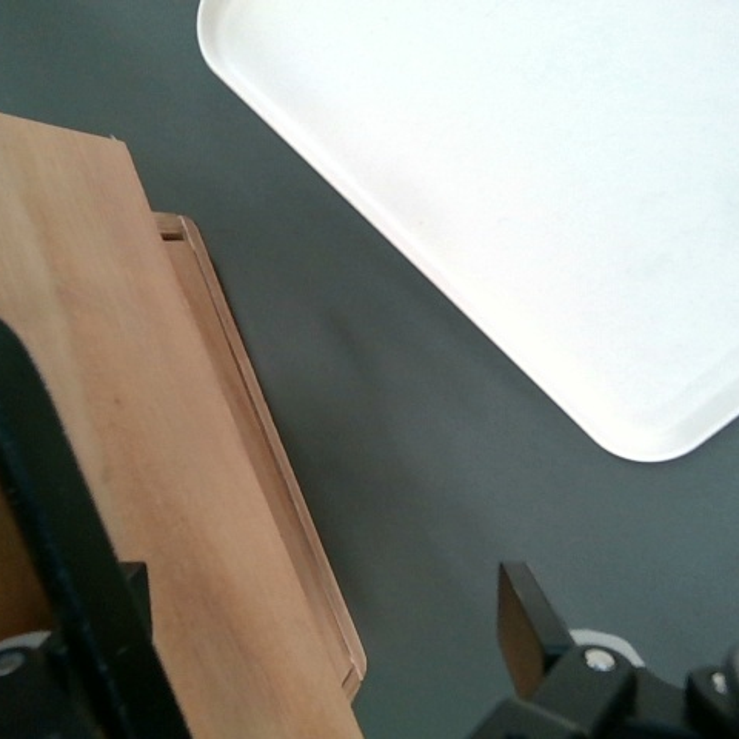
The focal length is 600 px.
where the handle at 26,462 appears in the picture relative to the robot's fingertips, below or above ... above
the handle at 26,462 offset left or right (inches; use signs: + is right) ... -1.8
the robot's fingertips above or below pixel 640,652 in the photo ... above
